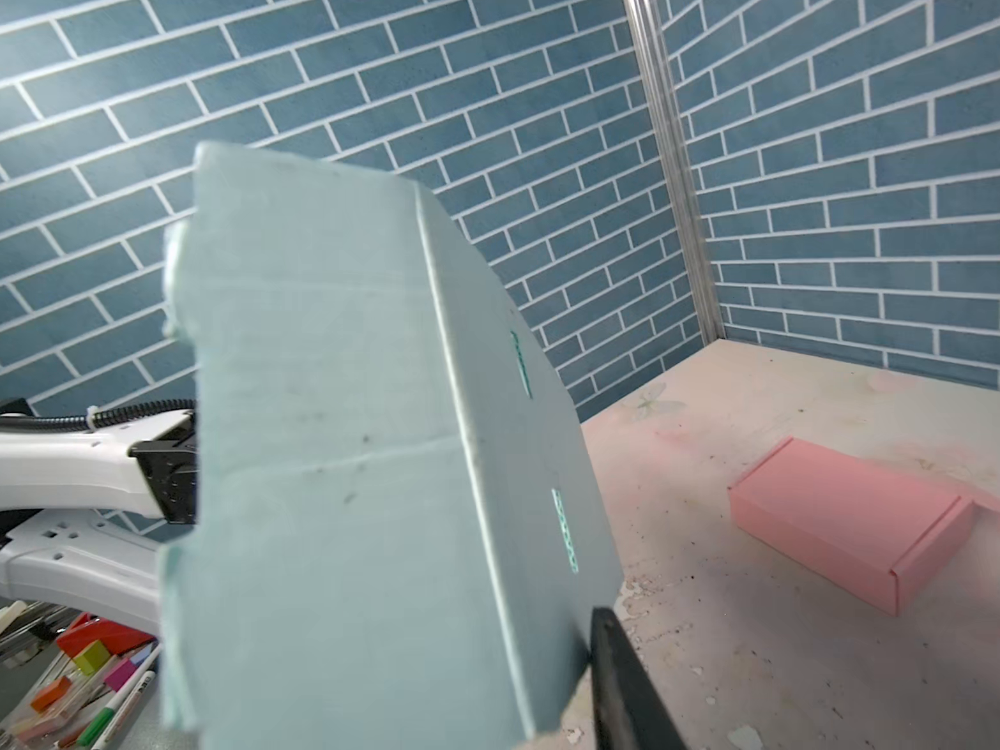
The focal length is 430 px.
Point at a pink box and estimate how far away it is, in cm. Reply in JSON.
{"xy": [873, 525], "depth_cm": 35.5}
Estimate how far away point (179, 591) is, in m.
0.06
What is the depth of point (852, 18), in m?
0.48
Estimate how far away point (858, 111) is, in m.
0.51
